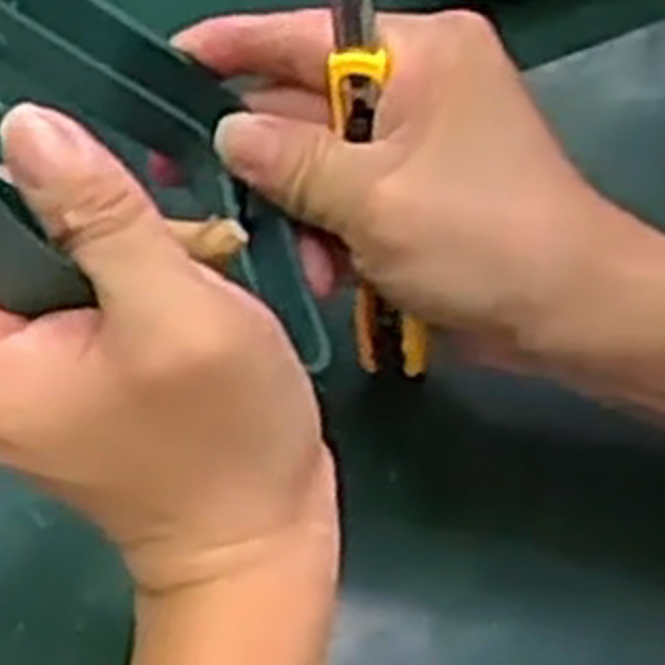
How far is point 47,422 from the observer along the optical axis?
0.33 meters

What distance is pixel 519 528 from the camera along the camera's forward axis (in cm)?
49.3

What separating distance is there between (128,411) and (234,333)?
0.03 m

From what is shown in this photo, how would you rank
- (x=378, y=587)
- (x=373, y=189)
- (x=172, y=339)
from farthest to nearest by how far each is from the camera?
(x=378, y=587) → (x=373, y=189) → (x=172, y=339)

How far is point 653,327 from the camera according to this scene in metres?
0.42

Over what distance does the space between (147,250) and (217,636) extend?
0.08 meters

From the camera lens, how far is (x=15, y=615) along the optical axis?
449mm

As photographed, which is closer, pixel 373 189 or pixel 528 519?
pixel 373 189

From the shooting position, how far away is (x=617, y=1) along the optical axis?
0.62 metres

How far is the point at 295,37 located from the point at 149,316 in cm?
13.7

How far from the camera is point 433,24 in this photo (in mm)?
423

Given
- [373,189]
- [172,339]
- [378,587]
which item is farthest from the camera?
[378,587]

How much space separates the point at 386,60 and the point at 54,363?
137 mm

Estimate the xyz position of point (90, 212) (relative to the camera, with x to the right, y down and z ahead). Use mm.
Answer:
(-50, -24, 334)

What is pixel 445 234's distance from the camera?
40.8 centimetres

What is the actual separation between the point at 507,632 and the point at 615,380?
0.08 m

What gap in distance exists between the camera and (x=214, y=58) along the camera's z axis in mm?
443

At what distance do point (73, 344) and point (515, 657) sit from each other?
0.627ft

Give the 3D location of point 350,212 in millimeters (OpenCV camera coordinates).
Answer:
(5, -30, 416)

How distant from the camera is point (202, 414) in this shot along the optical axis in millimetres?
333

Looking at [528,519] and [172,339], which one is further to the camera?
[528,519]

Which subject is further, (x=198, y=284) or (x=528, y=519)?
(x=528, y=519)

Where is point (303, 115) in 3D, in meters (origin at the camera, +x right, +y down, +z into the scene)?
(-0.008, -0.060, 0.450)
